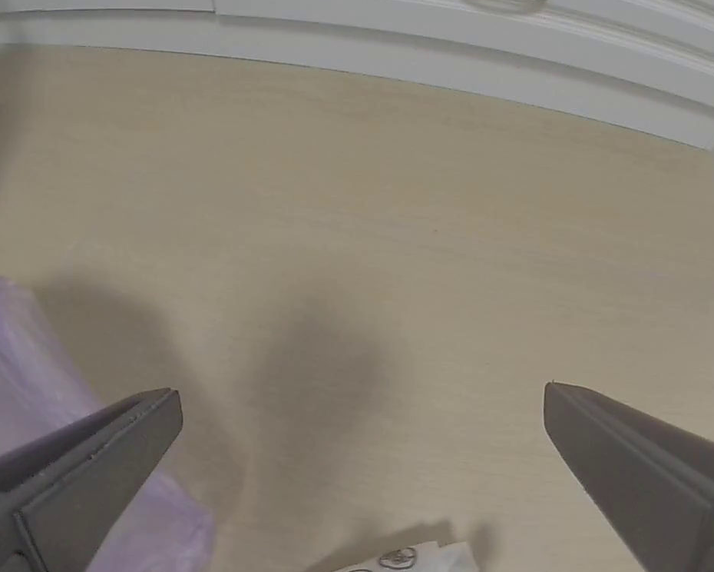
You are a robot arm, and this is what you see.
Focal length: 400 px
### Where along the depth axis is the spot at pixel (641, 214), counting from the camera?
roughly 414 millimetres

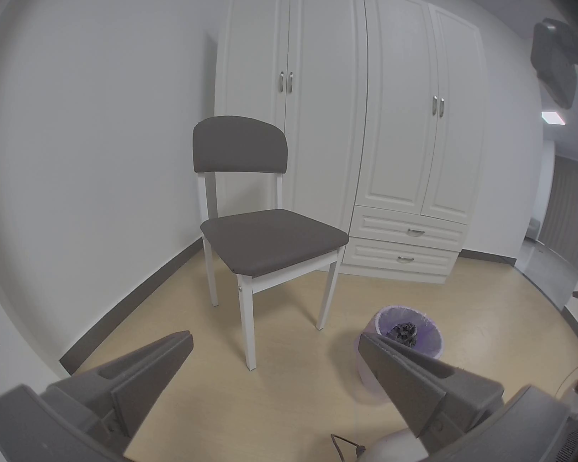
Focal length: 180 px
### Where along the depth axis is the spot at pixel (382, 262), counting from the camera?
roughly 1067 millimetres

